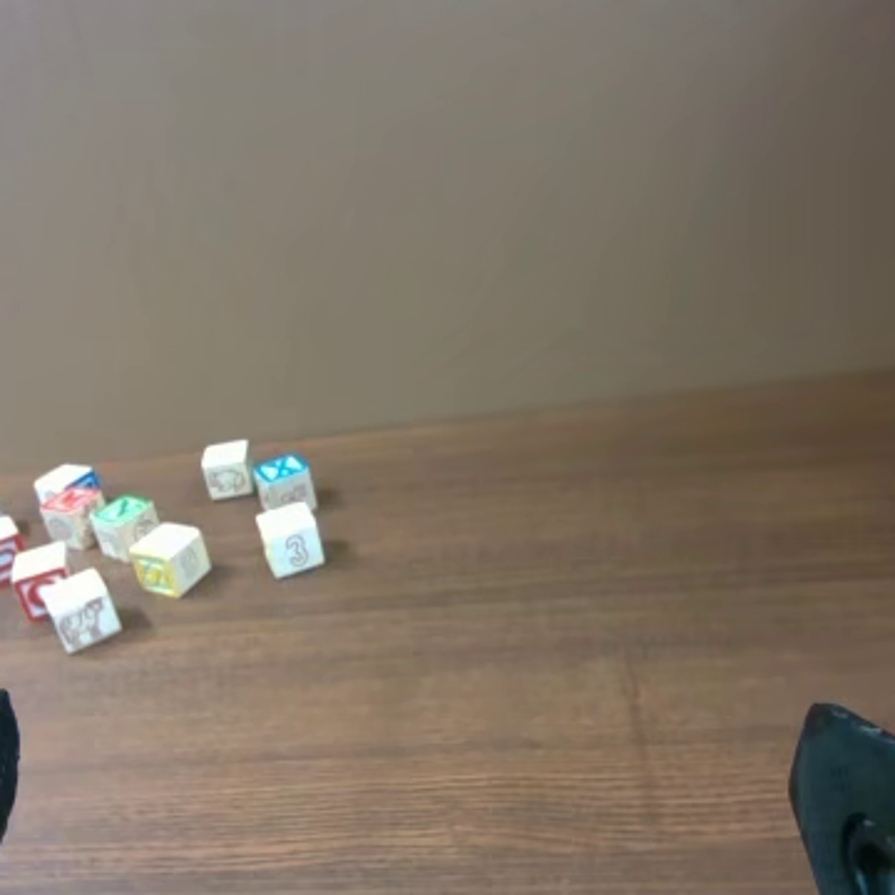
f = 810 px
Is the baseball cube at pixel (167, 555) narrow enough for fingers limited to a 3 inches opening?
Answer:
yes
Would moving the outlined-A cube at pixel (41, 573) left or right bring it to the horizontal centre of the image?
Answer:
right
How do I get the baseball cube at pixel (167, 555) to the location of the outlined-A cube at pixel (41, 573)? Answer in camera directions: left/right, up/down, forward/back.
Answer:
left by 2.8 inches, down by 0.4 inches, back by 0.1 inches
